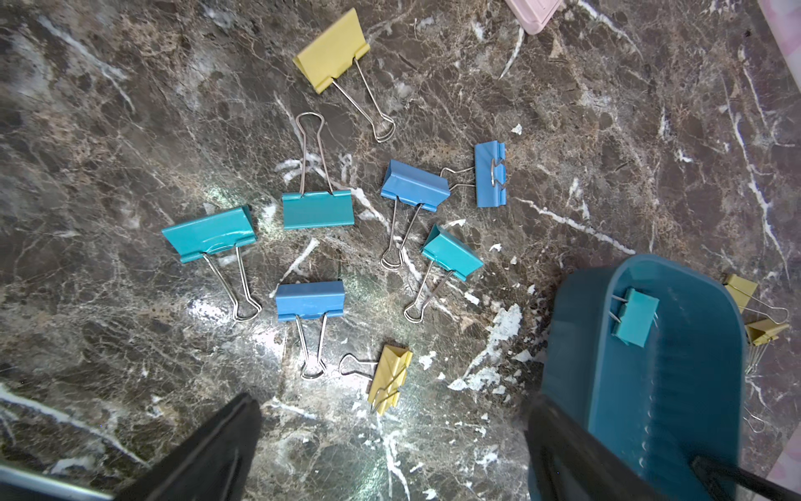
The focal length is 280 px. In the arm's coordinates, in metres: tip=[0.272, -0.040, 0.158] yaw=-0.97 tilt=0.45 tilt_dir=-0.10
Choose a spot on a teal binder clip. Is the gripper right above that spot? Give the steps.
Teal binder clip: at (315, 209)
Where the gripper would land: (341, 298)
Gap right in the image: about -0.017 m
Gap up in the image: about 0.064 m
Image right, in the arm's axes = (cos(yaw), sin(yaw)) = (cos(-0.97), sin(-0.97)) = (0.565, -0.825)
Image up, in the arm's axes = (-sin(yaw), cos(yaw)) = (0.825, 0.565)
Move = gap right * image right + gap up * image up = -0.017 * (0.565, -0.825) + 0.064 * (0.825, 0.565) = (0.043, 0.050) m
New position = tip + move = (0.272, -0.040) + (0.043, 0.050) = (0.315, 0.010) m
Length of the move = sqrt(0.043^2 + 0.050^2) = 0.066 m
Lined up (within 0.02 m)? 0.066 >= 0.02, so no
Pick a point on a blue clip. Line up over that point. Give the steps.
Blue clip: at (490, 152)
Where the gripper would land: (341, 298)
Gap right in the image: about 0.125 m
Gap up in the image: about 0.107 m
Image right, in the arm's axes = (cos(yaw), sin(yaw)) = (cos(-0.97), sin(-0.97)) = (0.565, -0.825)
Image up, in the arm's axes = (-sin(yaw), cos(yaw)) = (0.825, 0.565)
Move = gap right * image right + gap up * image up = 0.125 * (0.565, -0.825) + 0.107 * (0.825, 0.565) = (0.159, -0.043) m
New position = tip + move = (0.272, -0.040) + (0.159, -0.043) = (0.431, -0.083) m
Length of the move = sqrt(0.159^2 + (-0.043)^2) = 0.165 m
Lined up before moving (within 0.02 m)? 0.165 >= 0.02, so no
